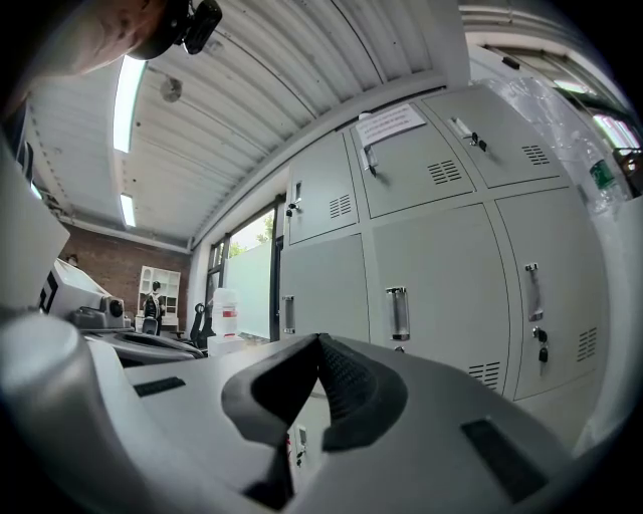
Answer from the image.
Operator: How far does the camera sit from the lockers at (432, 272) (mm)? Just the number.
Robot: 260
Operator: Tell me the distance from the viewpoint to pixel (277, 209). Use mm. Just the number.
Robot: 1792
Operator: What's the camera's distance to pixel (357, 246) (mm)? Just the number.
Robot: 369
